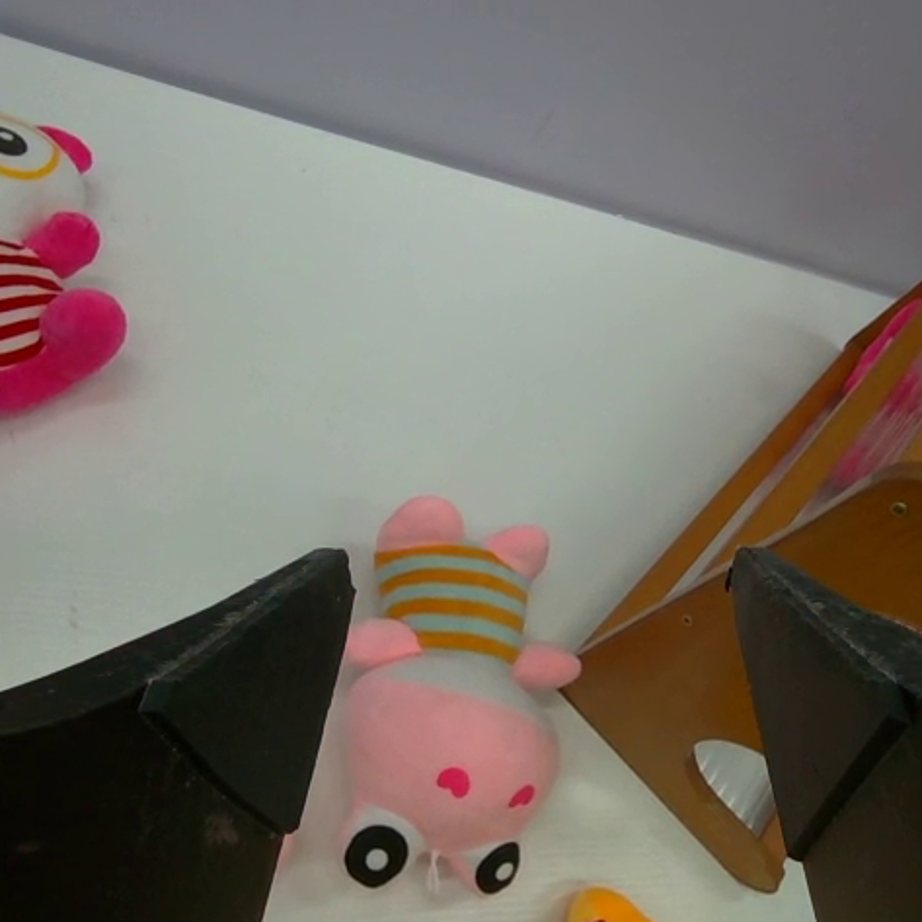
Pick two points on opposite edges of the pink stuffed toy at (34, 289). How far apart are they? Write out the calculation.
True size ≈ 15.6 cm
Edges: (34, 127), (34, 404)
Apparent size = 404 - 127 = 277 px
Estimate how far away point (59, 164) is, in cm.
42.4
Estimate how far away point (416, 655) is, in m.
0.39
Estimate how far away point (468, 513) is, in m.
0.51
